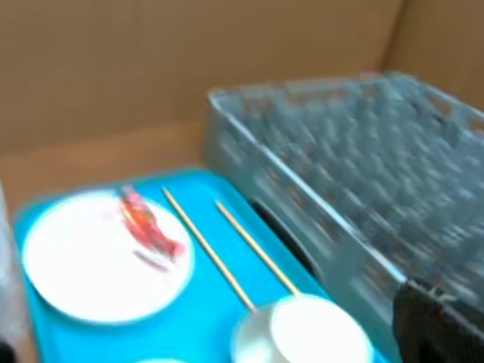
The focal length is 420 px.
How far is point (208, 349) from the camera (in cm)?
41.5
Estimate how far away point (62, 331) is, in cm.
41.1
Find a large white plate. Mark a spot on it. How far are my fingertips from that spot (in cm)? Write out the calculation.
Where the fingertips would meet: pixel (191, 294), depth: about 9.5 cm
Large white plate: pixel (87, 273), depth: about 46.7 cm
Forward = object depth - fingertip depth = 46.7 - 9.5 = 37.2 cm
Right of the fingertips: about -12.0 cm
Down from the fingertips: about 10.8 cm
Total distance = sqrt(forward^2 + right^2 + down^2) = sqrt(37.2^2 + (-12.0)^2 + 10.8^2) = 40.6 cm
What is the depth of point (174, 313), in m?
0.444
